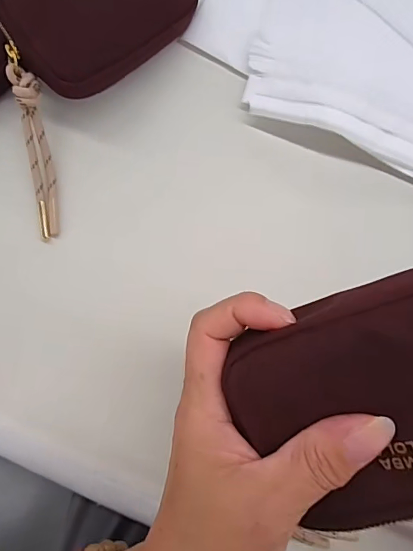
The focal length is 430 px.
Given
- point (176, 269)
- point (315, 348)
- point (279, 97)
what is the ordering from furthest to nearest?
point (176, 269)
point (279, 97)
point (315, 348)

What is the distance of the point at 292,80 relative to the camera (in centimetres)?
26.8

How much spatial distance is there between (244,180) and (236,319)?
141 mm

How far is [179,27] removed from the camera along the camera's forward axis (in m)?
0.270

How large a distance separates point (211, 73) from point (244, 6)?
4.8cm

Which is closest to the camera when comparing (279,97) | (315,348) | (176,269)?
(315,348)

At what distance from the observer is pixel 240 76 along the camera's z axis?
0.903 ft

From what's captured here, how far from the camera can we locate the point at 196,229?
0.294m

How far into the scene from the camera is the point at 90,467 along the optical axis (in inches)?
10.63

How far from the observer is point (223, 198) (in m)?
0.291

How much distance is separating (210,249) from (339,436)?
160mm

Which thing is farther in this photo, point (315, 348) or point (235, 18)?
point (235, 18)

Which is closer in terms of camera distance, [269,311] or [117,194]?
[269,311]

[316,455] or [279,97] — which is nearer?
[316,455]

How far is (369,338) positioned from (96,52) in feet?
0.701

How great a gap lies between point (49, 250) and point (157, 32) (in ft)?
0.508

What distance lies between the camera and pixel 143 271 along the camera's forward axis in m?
0.291

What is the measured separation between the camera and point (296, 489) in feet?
0.536

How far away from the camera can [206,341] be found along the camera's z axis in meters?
0.177

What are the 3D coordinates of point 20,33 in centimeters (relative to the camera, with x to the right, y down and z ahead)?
(-10.8, -14.0, 23.5)

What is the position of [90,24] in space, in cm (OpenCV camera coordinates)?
(-6.8, -14.7, 24.0)

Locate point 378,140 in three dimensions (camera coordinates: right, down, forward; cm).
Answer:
(10.5, -8.3, 26.6)

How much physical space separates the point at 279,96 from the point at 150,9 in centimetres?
9.6
